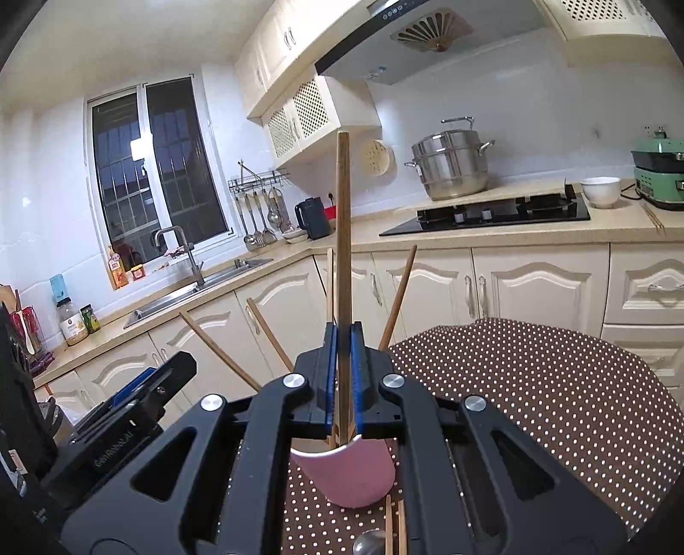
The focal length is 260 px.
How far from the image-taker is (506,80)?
0.755 meters

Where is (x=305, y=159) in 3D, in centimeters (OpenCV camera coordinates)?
(-27.0, -73.0, 169.1)

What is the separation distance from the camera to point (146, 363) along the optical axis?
81.5 cm

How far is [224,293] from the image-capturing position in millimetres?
1040

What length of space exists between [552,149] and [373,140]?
953 mm

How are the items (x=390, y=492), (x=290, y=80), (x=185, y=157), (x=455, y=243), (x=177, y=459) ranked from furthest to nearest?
(x=185, y=157) > (x=290, y=80) > (x=455, y=243) > (x=390, y=492) > (x=177, y=459)

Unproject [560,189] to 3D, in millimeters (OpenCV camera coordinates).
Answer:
(690, -248, 614)

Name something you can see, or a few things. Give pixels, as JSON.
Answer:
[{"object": "held chopstick", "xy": [343, 256]}, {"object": "rounded metal utensil", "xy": [368, 542]}]

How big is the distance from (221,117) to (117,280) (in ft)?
4.279

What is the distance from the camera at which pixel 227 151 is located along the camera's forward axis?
5.223 feet

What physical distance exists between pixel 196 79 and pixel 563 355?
2378 mm

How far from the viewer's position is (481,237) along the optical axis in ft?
2.168

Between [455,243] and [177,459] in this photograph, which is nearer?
[177,459]

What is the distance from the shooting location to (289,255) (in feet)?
4.169

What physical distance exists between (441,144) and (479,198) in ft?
0.785

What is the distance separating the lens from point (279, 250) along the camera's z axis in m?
1.516

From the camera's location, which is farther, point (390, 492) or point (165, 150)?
point (165, 150)

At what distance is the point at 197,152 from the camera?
59.36 inches
